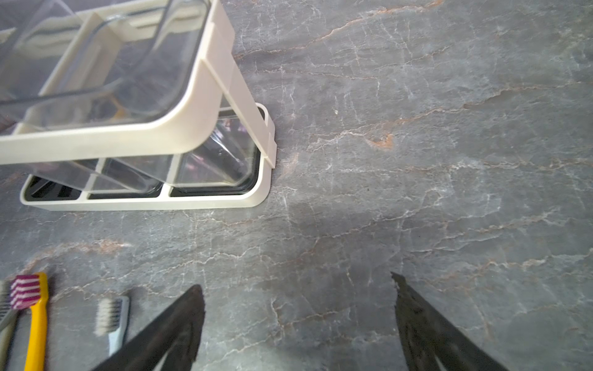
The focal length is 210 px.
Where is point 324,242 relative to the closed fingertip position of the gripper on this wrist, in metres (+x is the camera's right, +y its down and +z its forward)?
(0.018, -0.010, 0.050)

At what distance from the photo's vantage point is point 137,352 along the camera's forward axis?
0.203 feet

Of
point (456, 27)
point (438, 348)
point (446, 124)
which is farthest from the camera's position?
point (456, 27)

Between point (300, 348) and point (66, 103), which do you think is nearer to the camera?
point (66, 103)

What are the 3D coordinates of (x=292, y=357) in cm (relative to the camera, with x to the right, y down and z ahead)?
(-0.4, 9.9, 12.5)

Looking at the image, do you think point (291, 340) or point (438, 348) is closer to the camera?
point (438, 348)

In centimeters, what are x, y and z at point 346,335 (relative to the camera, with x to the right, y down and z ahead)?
(2.9, 8.7, 12.4)

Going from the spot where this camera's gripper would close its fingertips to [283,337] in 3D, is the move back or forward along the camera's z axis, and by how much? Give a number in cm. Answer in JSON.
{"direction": "forward", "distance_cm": 3.4}

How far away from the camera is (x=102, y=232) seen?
180 millimetres

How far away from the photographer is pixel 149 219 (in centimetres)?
17.6

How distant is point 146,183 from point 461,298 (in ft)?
0.744

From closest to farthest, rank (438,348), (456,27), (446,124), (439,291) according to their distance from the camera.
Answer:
(438,348)
(439,291)
(446,124)
(456,27)

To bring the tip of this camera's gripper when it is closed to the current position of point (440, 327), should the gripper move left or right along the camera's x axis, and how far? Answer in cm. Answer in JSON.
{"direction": "right", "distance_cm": 4.9}

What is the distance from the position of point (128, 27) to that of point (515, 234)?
0.257 m

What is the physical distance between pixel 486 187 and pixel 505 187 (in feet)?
0.036

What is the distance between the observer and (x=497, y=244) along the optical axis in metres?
0.128

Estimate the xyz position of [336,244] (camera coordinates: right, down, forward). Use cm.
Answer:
(2.7, 4.1, 14.4)

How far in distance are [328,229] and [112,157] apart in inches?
4.92

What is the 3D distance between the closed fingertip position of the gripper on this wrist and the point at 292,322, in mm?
49

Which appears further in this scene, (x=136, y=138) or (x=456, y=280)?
(x=456, y=280)

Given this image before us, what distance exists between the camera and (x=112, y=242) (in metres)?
0.175

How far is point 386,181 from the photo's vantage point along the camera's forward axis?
153 millimetres

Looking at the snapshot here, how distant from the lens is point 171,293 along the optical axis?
0.495 ft

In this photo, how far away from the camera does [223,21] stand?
0.099 meters

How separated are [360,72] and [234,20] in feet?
0.587

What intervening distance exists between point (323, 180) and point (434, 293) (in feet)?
0.315

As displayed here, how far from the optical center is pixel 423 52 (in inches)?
7.53
